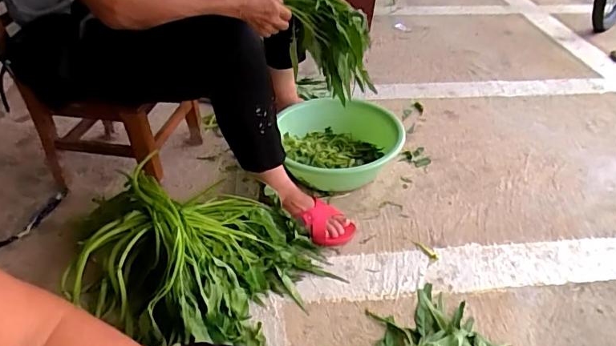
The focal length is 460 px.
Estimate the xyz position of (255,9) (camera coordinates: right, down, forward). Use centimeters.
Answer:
(-10.5, -33.0, 95.2)

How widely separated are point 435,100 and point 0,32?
122.4cm

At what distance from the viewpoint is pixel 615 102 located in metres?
1.55

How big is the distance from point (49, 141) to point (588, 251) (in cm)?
132.6

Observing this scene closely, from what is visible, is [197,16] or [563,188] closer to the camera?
[197,16]

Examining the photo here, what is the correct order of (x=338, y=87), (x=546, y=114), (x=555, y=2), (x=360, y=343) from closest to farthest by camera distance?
(x=360, y=343), (x=338, y=87), (x=546, y=114), (x=555, y=2)

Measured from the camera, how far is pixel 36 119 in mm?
1138

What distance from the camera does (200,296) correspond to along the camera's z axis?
0.83m

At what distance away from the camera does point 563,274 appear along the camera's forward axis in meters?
0.98

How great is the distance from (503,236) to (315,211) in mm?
447

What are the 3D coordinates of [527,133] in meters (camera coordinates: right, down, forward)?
(0.681, -0.122, 1.404)

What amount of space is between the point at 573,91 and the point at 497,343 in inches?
47.41

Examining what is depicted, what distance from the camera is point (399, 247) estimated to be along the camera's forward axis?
1.05m

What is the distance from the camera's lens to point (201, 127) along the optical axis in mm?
1407

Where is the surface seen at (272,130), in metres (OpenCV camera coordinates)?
(-0.070, -0.084, 0.923)

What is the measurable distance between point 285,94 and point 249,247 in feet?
1.86

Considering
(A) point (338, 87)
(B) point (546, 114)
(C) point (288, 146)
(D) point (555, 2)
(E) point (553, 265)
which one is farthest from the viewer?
(D) point (555, 2)

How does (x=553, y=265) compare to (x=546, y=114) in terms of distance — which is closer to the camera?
(x=553, y=265)

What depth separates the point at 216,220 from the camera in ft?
3.22

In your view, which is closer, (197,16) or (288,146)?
(197,16)

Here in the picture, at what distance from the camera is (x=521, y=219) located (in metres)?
1.10

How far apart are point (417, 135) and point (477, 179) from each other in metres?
0.26

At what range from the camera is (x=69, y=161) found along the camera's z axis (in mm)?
1283
